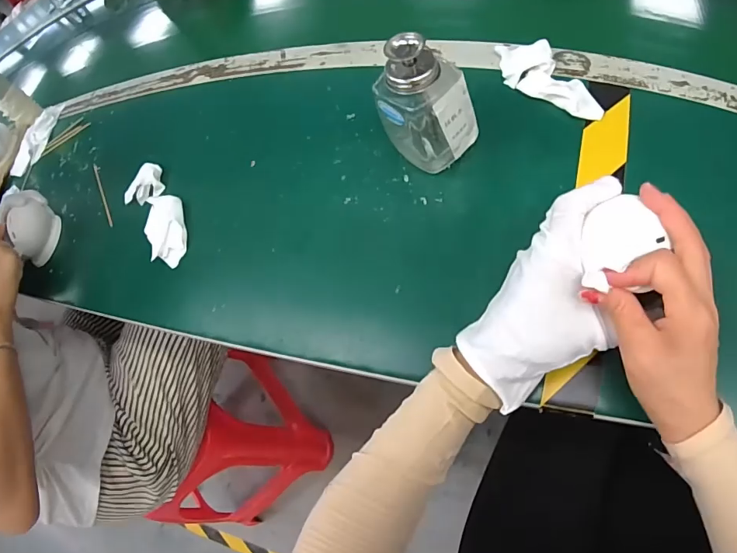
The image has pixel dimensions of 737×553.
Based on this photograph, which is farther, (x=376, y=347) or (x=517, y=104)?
(x=517, y=104)

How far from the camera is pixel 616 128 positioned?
1.176 ft

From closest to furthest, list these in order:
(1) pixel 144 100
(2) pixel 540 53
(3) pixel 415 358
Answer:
(3) pixel 415 358 < (2) pixel 540 53 < (1) pixel 144 100

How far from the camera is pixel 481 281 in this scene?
1.151 feet

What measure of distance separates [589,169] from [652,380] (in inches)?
7.76

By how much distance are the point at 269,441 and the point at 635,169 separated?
0.842 metres

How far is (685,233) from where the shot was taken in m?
0.231

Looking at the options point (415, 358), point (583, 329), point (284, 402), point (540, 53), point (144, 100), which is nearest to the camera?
point (583, 329)

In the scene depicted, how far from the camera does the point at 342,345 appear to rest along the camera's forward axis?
0.369 metres

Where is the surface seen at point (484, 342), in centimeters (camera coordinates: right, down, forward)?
(7.0, 4.0, 28.4)

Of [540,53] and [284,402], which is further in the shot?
[284,402]

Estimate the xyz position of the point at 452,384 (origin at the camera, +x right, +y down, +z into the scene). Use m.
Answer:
(0.050, 0.065, 0.280)

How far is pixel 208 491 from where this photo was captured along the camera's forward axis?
117.1cm

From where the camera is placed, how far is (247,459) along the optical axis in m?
0.933

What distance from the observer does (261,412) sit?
126.5cm

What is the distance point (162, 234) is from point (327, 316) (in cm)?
21.8

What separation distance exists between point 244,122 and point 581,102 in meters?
0.346

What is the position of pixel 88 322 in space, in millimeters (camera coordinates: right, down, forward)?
(-532, 59, 785)

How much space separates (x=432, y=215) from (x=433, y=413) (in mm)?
168

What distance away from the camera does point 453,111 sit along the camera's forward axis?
34.2 cm

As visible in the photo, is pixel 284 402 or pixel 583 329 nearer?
pixel 583 329

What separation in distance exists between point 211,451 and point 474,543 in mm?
524

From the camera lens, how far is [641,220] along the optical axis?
248 mm
